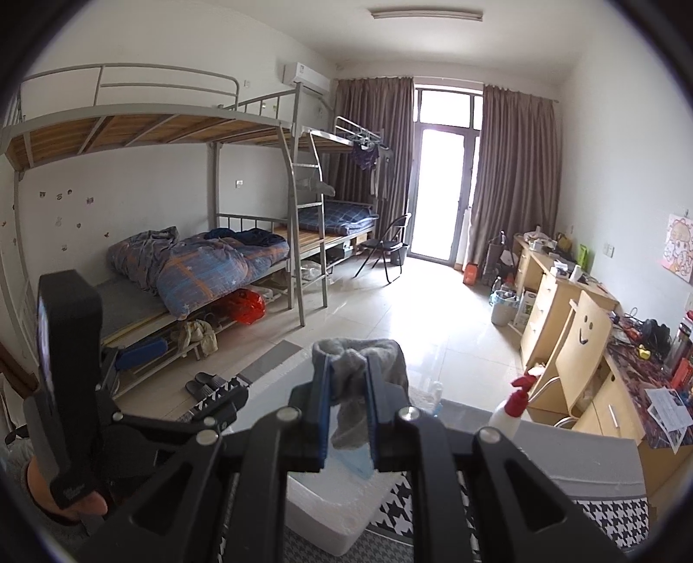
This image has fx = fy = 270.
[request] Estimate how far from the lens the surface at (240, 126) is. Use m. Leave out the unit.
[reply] 1.45
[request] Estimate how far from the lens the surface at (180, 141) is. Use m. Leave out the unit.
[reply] 1.65
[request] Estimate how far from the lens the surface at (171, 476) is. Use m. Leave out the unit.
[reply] 0.05
